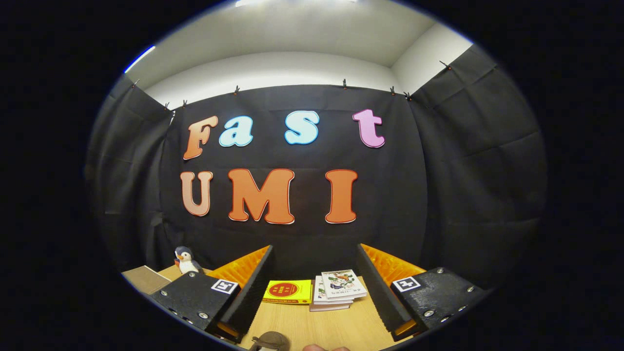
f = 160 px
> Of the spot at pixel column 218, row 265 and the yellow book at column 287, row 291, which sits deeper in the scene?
spot at pixel column 218, row 265
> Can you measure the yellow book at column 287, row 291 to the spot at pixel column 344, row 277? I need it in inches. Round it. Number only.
10
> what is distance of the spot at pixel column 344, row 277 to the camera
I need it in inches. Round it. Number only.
22
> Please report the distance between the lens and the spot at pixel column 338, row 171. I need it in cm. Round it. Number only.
85
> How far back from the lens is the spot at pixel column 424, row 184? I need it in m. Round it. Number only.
0.84
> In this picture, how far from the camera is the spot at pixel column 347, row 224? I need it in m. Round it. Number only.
0.80
